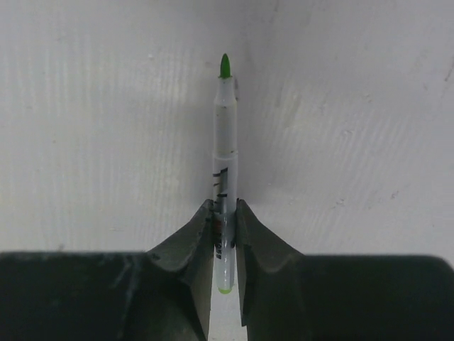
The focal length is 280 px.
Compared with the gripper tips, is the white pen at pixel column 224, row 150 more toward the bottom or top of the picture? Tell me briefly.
The white pen at pixel column 224, row 150 is nearer the top of the picture than the gripper tips.
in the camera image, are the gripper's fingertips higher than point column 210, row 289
Yes.
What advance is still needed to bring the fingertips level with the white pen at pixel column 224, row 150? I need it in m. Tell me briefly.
0.009 meters or so.
